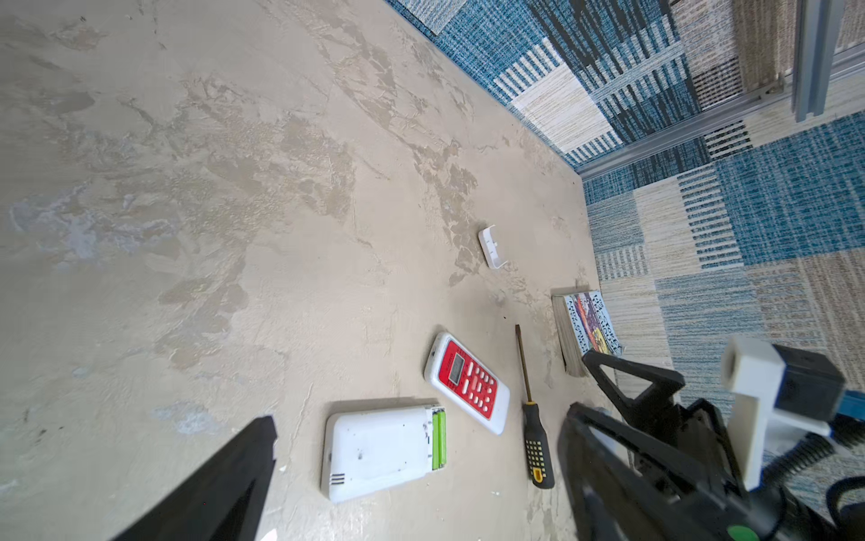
The physical width of the white rectangular plastic remote near 454,373 comes out to 5.4 cm.
Of the two, the screwdriver and the white rectangular plastic remote near 454,373, the farther is the screwdriver.
